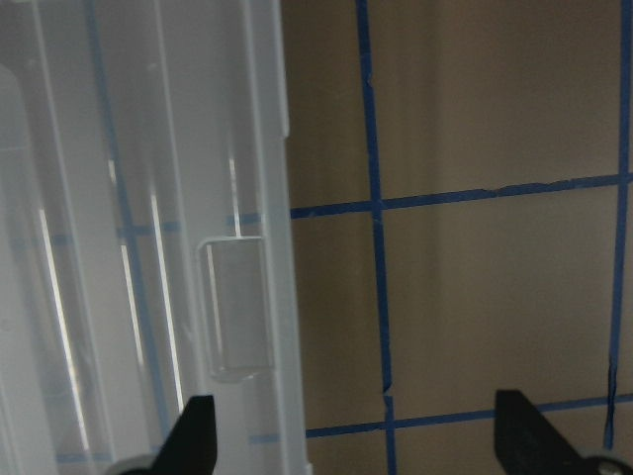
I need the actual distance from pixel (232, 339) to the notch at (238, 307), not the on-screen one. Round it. about 4 centimetres
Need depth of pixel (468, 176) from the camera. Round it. about 43 centimetres
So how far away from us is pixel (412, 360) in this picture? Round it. about 48 centimetres
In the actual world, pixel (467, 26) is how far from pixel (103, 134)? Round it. about 34 centimetres
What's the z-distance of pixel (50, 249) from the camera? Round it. about 44 centimetres
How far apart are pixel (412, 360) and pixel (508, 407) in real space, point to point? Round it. about 35 centimetres
